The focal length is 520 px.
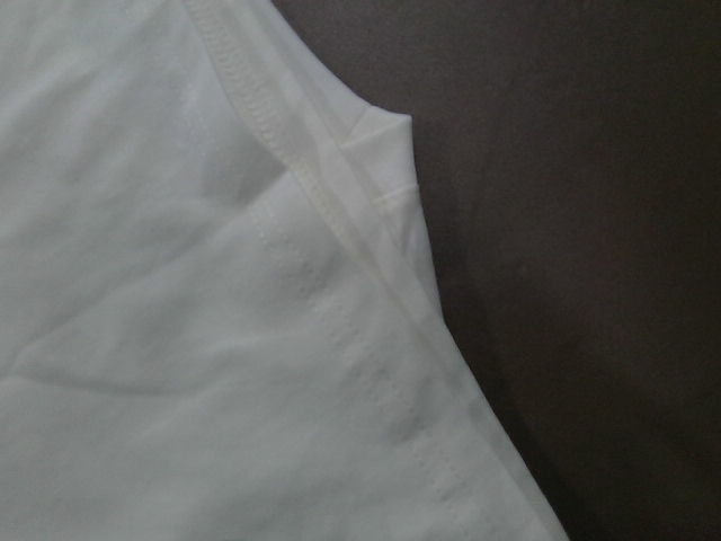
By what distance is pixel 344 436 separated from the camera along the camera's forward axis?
0.513ft

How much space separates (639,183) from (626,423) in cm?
7.2

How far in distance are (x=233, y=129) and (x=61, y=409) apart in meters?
0.11

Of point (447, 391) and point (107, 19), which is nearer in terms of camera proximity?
point (447, 391)

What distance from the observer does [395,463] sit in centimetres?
15.4

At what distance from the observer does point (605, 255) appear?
157 millimetres

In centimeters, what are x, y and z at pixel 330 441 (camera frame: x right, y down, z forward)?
(-0.9, 5.2, 15.7)

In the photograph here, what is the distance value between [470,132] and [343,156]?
0.04m

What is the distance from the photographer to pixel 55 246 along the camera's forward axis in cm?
17.2

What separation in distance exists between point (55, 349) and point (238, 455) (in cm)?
6.9

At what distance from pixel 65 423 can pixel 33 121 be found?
0.334 feet

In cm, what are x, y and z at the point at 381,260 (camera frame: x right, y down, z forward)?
(0.6, -0.2, 16.1)

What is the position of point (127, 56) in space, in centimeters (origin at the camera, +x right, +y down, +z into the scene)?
(-8.0, -7.2, 17.7)

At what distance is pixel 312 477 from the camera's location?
0.511 feet

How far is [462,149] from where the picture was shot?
0.17 metres

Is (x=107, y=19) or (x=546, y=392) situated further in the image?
(x=107, y=19)

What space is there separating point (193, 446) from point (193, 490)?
1.3 centimetres

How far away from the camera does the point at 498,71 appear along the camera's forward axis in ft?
0.55

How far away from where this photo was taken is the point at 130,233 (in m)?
0.17

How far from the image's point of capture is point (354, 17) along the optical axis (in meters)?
0.17
